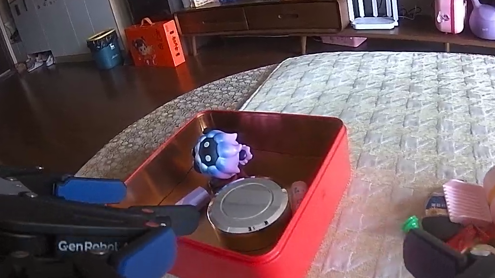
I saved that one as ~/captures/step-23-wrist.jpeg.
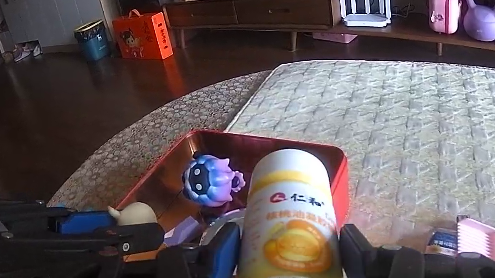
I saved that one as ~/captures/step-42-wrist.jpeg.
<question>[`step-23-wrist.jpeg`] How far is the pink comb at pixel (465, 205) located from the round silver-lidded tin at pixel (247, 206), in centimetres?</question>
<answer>19.1</answer>
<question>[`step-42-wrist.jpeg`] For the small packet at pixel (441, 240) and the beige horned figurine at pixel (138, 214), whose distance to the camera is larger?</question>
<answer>small packet</answer>
